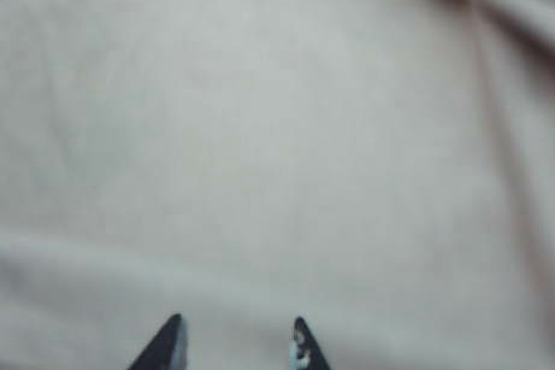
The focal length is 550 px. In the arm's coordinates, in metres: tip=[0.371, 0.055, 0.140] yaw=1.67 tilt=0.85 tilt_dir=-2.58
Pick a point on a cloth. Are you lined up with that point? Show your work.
Cloth: at (347, 100)
Going straight down, the gripper lands at: (400, 278)
Gap right in the picture ≈ -0.016 m
Gap up in the picture ≈ 0.061 m
Picture right, in the arm's axes = (cos(yaw), sin(yaw)) = (cos(1.67), sin(1.67)) = (-0.099, 0.995)
Picture up, in the arm's axes = (-sin(yaw), cos(yaw)) = (-0.995, -0.099)
Move = gap right × picture right + gap up × picture up = -0.016 × (-0.099, 0.995) + 0.061 × (-0.995, -0.099) = (-0.059, -0.022) m
Target = tip + move = (0.371, 0.055) + (-0.059, -0.022) = (0.312, 0.033) m
Distance to move = √((-0.059)² + (-0.022)²) = 0.063 m
Lined up (within 0.02 m)? 0.063 ≥ 0.02, so no
